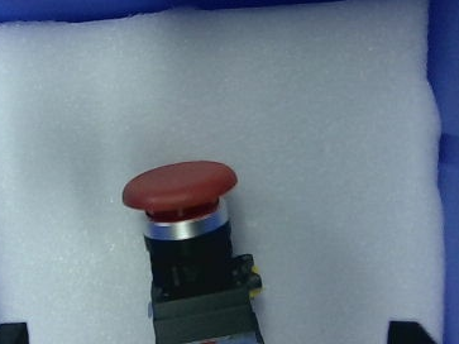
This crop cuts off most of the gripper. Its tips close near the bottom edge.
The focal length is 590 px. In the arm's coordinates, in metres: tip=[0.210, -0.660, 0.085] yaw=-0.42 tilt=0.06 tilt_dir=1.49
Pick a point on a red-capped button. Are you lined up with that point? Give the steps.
Red-capped button: pixel (177, 191)
Where the gripper would land: (208, 297)
Gap right in the image ≈ -0.009 m
Gap up in the image ≈ 0.034 m
Image right, in the arm's axes = (cos(yaw), sin(yaw)) = (cos(-0.42), sin(-0.42)) = (0.913, -0.408)
Image up, in the arm's axes = (-sin(yaw), cos(yaw)) = (0.408, 0.913)
Move = gap right · image right + gap up · image up = -0.009 · (0.913, -0.408) + 0.034 · (0.408, 0.913) = (0.006, 0.035) m
Target = tip + move = (0.210, -0.660) + (0.006, 0.035) = (0.216, -0.625) m
Distance to move = √(0.006² + 0.035²) = 0.036 m
Lined up (within 0.02 m)? 0.036 ≥ 0.02, so no
